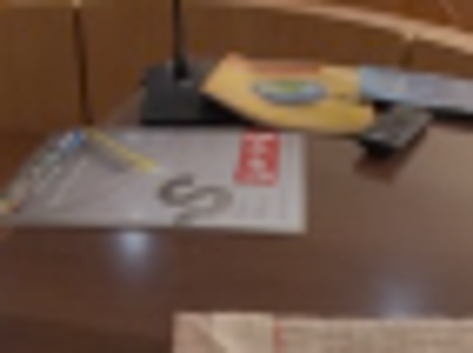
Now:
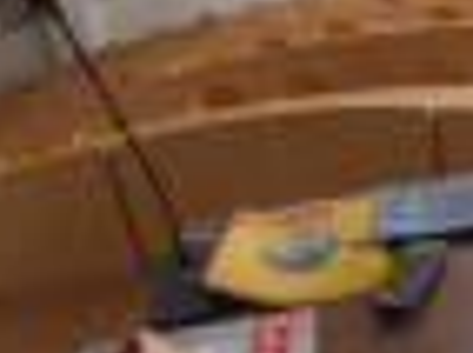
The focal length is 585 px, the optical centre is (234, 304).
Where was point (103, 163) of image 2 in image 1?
[71, 17]
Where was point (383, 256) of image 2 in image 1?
[369, 111]
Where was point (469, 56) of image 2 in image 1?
[453, 6]
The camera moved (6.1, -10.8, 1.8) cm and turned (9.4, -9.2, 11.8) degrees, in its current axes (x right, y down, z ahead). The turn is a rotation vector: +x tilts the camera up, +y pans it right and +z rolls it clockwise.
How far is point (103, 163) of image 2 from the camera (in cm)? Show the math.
In image 1: (71, 17)
Lens distortion: too large to triangulate
Depth by eye ≈ 289.8 cm
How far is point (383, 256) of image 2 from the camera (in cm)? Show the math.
In image 1: (369, 111)
Lens distortion: too large to triangulate
Depth by eye ≈ 64.9 cm
